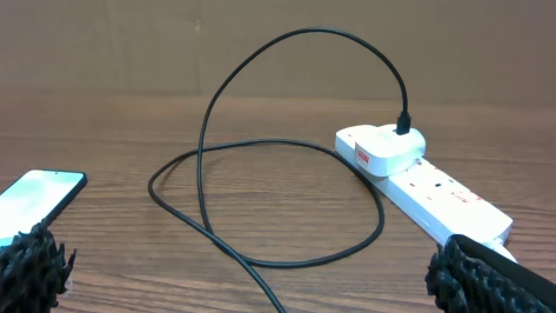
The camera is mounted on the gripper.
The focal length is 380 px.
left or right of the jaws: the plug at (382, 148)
Right.
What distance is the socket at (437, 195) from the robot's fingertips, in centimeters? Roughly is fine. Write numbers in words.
Thirty-one centimetres.
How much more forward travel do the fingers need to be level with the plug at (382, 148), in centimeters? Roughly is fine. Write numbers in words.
Twenty-six centimetres.
